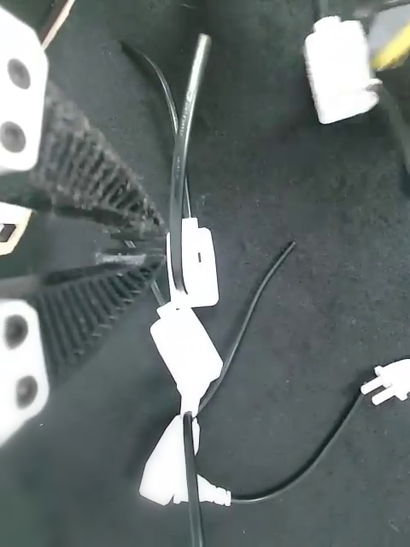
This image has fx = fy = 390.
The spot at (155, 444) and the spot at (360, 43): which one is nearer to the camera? The spot at (360, 43)
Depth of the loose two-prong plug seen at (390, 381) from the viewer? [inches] 9.5in
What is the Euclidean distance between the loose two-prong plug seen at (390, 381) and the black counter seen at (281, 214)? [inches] 4.9in
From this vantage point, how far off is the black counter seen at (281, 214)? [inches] 9.9in
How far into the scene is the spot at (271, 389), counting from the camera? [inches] 10.3in
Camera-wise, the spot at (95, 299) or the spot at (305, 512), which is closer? The spot at (95, 299)
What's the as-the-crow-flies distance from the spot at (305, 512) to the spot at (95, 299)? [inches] 9.8in
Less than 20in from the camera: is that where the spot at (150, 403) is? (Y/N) Y
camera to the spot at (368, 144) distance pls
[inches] 9.5in
